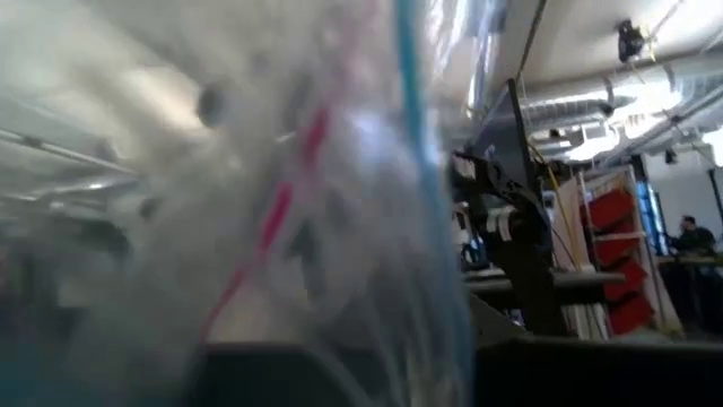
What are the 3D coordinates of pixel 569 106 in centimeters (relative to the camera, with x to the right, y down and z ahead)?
(229.0, -109.8, 408.5)

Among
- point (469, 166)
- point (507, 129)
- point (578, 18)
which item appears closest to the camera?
point (469, 166)

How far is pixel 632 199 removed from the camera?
3.430m

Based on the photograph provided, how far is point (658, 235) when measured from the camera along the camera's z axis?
13.400ft

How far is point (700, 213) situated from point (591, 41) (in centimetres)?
235.8

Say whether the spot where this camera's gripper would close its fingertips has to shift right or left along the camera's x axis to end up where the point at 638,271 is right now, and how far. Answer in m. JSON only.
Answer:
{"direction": "right", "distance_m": 2.501}

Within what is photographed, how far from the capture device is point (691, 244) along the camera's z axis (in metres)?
3.778

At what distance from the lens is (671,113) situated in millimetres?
4025

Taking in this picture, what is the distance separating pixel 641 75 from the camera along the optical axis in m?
3.684

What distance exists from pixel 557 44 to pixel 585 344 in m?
4.071

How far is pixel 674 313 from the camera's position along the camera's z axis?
10.635ft

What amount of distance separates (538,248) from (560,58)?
382.8cm

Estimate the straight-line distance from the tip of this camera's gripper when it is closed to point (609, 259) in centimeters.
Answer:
410.6

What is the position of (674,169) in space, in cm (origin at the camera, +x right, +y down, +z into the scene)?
(361.1, -42.0, 424.0)

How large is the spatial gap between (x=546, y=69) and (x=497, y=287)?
3.578 m

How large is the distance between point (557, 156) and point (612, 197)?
45.64 inches

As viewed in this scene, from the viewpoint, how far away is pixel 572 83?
390.6 cm

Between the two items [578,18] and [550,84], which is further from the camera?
[550,84]

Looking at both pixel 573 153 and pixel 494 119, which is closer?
pixel 494 119

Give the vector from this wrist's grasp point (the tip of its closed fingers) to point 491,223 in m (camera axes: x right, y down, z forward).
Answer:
(0.153, 0.005, 0.365)

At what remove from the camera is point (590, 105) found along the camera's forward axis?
4059mm

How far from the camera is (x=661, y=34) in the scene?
10.776ft

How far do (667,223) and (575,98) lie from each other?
1.782m

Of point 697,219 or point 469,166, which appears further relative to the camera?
point 697,219

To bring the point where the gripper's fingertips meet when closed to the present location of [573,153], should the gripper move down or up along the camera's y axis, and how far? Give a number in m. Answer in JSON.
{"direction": "up", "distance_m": 0.654}

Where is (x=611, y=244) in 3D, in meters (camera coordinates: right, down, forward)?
(2.332, 0.376, 3.449)

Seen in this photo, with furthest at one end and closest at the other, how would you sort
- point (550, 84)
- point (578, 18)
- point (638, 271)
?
1. point (550, 84)
2. point (638, 271)
3. point (578, 18)
